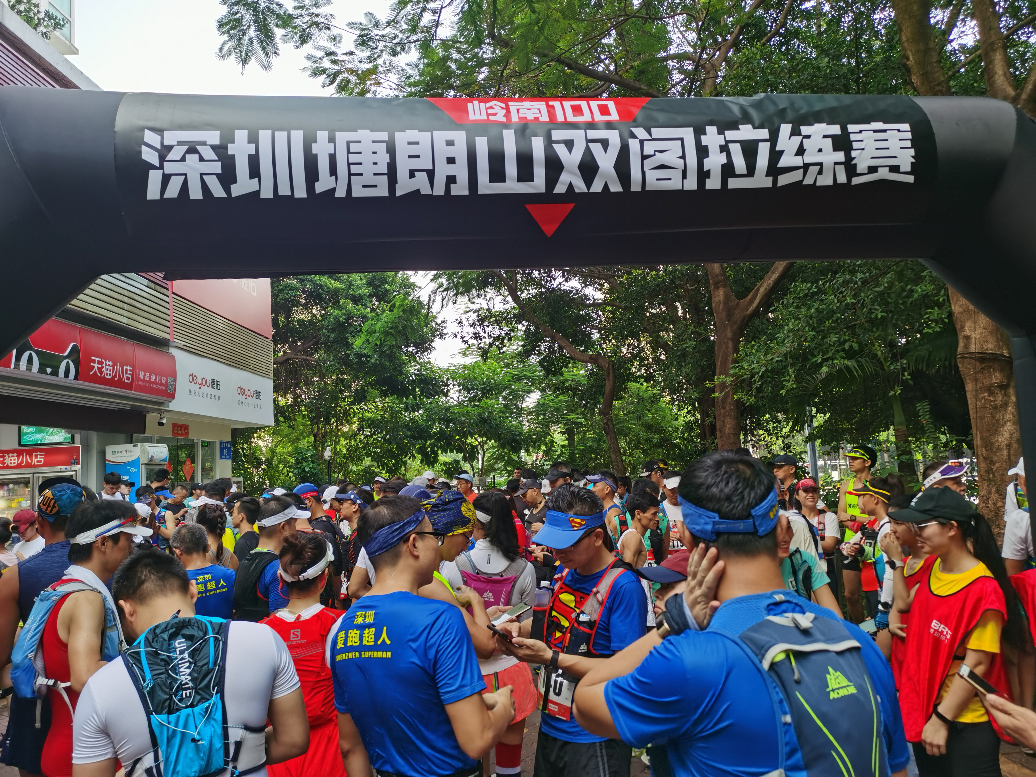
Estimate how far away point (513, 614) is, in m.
2.755
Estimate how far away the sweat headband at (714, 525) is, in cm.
146.0
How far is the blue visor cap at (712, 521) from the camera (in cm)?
146.0
